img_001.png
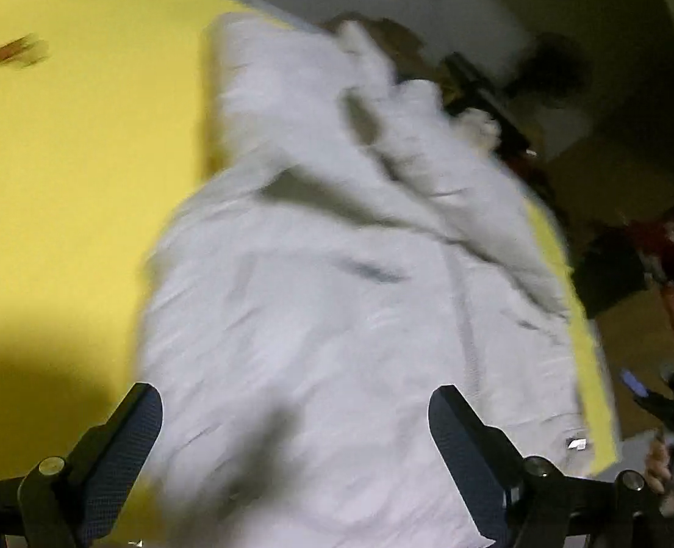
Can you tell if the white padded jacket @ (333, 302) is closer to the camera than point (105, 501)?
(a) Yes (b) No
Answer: b
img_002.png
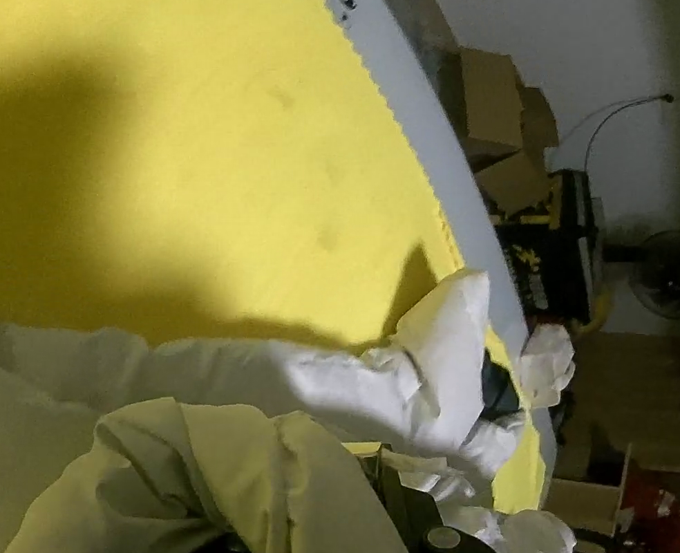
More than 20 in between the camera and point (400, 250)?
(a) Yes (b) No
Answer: b
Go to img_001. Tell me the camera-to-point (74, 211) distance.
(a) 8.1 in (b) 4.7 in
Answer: a
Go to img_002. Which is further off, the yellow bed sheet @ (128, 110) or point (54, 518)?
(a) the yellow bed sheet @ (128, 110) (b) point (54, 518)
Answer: a
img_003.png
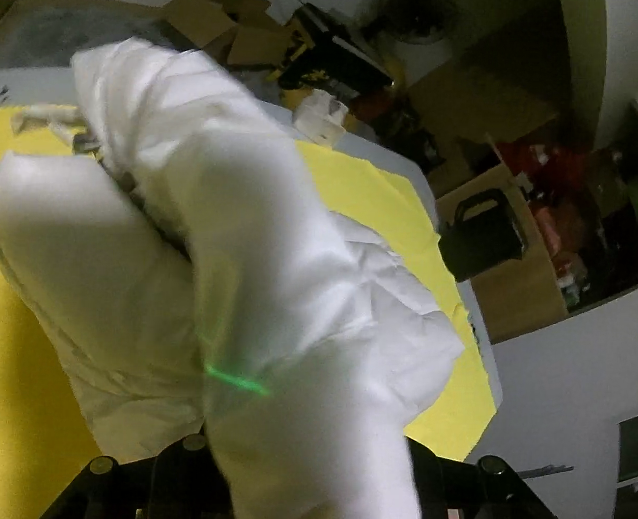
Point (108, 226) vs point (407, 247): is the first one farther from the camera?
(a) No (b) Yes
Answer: a
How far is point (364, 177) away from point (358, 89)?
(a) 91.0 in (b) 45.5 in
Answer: b
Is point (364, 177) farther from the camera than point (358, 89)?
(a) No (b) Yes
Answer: a
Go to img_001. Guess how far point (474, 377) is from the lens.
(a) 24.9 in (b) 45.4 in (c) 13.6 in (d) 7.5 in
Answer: c
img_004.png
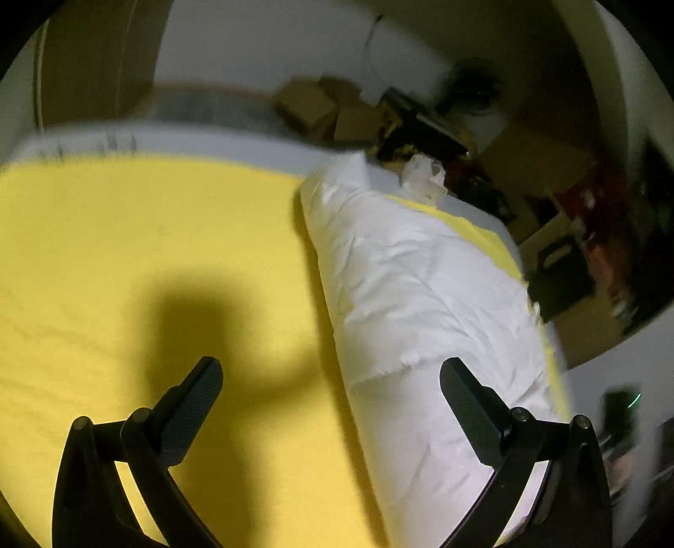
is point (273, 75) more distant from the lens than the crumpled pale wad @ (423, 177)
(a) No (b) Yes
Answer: b
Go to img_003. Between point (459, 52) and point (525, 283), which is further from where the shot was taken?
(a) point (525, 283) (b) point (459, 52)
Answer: b
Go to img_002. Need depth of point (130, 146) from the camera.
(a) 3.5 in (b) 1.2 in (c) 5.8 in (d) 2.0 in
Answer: c
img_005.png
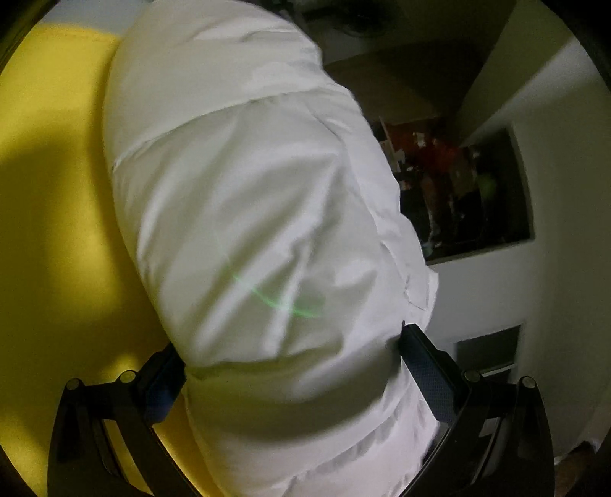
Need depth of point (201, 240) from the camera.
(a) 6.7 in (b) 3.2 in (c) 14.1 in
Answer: b
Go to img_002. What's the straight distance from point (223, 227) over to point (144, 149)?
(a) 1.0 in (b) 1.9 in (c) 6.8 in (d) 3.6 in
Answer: b
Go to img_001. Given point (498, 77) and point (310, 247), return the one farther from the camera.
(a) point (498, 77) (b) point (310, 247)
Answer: a
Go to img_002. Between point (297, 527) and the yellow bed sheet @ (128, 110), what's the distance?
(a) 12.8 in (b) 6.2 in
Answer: b
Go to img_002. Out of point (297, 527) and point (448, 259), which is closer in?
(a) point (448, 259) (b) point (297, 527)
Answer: b
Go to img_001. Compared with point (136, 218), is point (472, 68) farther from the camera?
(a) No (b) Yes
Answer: b
